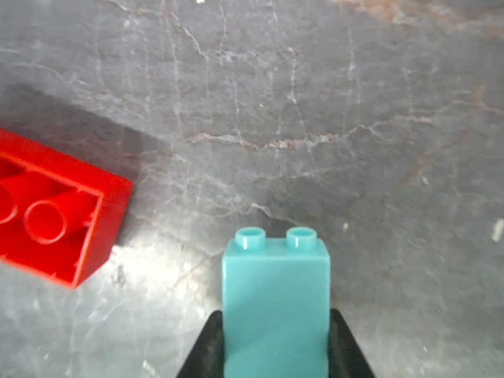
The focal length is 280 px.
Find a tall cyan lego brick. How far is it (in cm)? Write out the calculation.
Location: (275, 271)
Edges: (223, 308), (329, 308)
Size in the image = 329 - 223 = 106 px
Real size ≈ 3.1 cm
Distance = focal length * real size / size in the image = 280 * 3.1 / 106 = 8.2 cm
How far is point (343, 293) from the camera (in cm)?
11.5
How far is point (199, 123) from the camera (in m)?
0.107
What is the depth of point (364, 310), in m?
0.116
